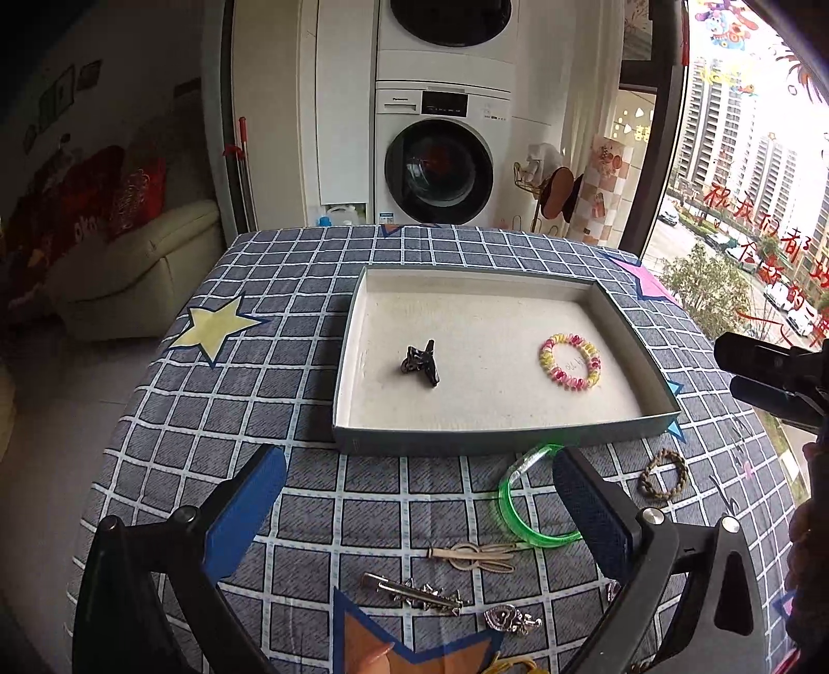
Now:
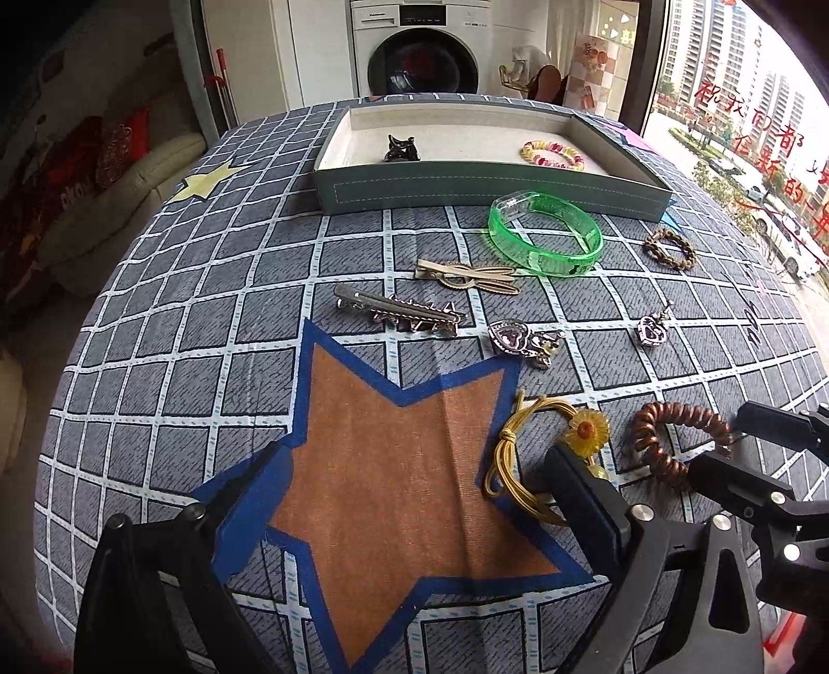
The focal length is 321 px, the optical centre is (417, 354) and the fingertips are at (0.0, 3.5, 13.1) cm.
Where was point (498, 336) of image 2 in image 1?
[491, 617]
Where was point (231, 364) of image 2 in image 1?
[272, 610]
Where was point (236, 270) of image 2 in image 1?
[259, 507]
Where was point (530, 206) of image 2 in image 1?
[540, 458]
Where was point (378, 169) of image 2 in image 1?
[399, 436]
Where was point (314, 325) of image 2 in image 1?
[343, 595]
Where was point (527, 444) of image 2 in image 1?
out of view
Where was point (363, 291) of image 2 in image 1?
[384, 570]
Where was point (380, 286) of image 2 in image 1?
[398, 564]
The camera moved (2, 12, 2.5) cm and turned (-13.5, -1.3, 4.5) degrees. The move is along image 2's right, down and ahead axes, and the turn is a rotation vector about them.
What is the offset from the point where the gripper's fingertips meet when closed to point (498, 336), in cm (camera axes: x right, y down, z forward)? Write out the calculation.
Same point in image 1: (491, 617)
Lens distortion: too large to triangulate
Estimated depth ≈ 14.0 cm
Right of the camera = (x − centre x) × depth / focal length = (498 − 417) × 14.0 / 321 = 3.5 cm
Down from the camera = (y − centre y) × depth / focal length = (336 − 354) × 14.0 / 321 = -0.8 cm
Offset = (right, down, depth) − fingertips = (3.5, -0.8, 14.0) − (0.0, 3.5, 13.1) = (3.5, -4.3, 0.9) cm
Between the fingers? no
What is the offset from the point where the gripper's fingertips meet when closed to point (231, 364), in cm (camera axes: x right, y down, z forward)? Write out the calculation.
Same point in image 1: (272, 610)
Lens distortion: too large to triangulate
Estimated depth ≈ 14.1 cm
Right of the camera ≈ -9.3 cm
Down from the camera ≈ 0.5 cm
Offset = (right, down, depth) − fingertips = (-9.3, 0.5, 14.1) − (0.0, 3.5, 13.1) = (-9.3, -3.0, 1.0) cm
Between the fingers? no
